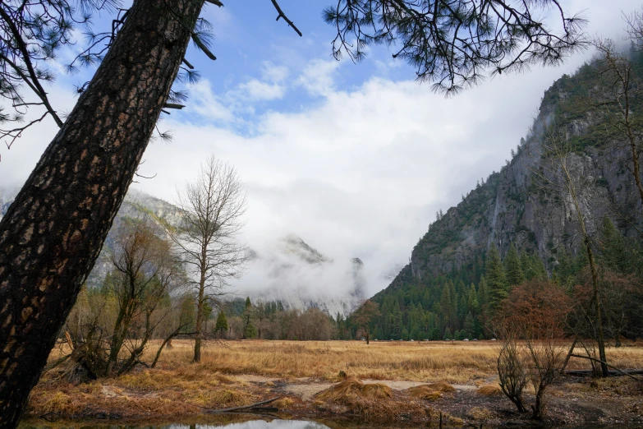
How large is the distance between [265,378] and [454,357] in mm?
11595

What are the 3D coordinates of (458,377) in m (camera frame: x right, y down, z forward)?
(5.72, 6.80, 14.67)

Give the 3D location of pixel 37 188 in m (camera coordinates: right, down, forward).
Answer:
(-1.40, -0.13, 1.73)

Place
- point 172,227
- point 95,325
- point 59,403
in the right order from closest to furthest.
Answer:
point 59,403, point 95,325, point 172,227

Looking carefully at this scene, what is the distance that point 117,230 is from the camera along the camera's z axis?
1419 centimetres

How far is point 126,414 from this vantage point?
30.5 ft

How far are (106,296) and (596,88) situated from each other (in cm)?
2243

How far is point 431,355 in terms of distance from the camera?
71.5ft

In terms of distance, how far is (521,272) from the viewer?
56.7 metres

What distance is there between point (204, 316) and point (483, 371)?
1367cm

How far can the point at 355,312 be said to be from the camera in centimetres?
5484

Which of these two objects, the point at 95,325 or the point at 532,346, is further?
the point at 95,325

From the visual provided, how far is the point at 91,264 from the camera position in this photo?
6.03ft

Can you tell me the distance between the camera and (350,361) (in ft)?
65.4

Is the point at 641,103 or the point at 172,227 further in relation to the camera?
the point at 172,227

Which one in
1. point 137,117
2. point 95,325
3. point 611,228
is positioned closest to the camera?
point 137,117

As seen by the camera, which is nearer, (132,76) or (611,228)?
(132,76)

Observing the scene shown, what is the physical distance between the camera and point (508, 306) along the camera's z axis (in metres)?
39.9

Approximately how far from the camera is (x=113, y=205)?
194cm

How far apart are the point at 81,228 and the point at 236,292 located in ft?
59.2

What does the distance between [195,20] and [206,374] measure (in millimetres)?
14131

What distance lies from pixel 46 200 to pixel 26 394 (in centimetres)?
89

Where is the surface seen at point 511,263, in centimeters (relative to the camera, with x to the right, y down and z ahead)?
(3146, 810, 5838)
